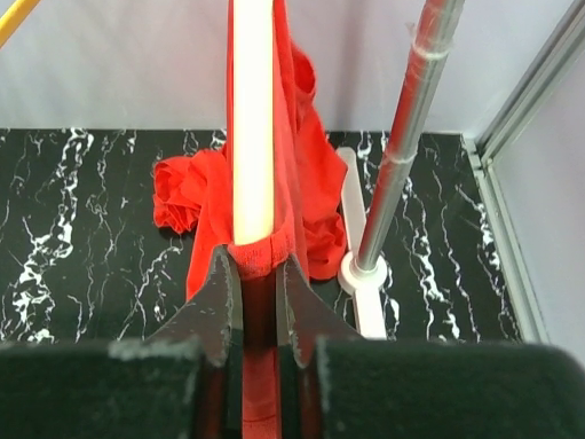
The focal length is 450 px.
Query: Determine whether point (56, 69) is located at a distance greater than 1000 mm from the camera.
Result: no
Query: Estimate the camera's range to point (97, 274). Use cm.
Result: 55.7 cm
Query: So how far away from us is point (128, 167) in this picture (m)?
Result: 0.639 m
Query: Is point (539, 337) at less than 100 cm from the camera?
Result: yes
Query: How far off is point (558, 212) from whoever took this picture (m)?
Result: 0.576 m
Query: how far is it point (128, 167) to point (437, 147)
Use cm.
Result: 46.7 cm
